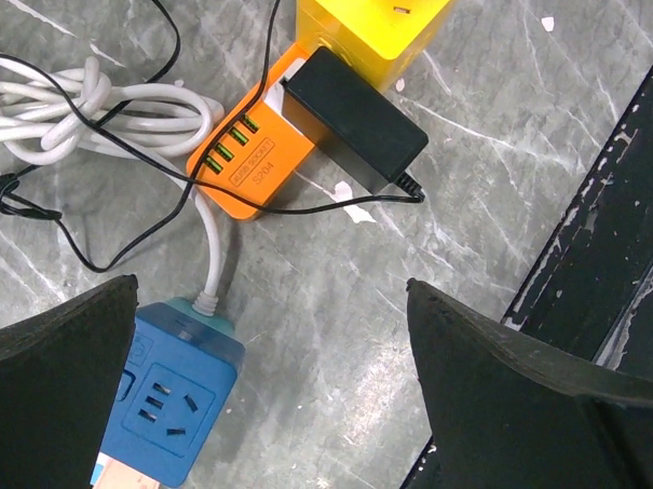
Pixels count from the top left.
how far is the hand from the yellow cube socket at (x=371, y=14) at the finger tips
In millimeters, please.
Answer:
137 mm
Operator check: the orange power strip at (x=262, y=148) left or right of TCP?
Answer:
left
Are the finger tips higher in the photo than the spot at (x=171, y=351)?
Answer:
yes
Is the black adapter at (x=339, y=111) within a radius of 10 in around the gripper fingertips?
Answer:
yes
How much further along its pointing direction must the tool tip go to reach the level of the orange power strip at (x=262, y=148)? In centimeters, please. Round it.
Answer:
12 cm
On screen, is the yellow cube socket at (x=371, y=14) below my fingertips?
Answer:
no
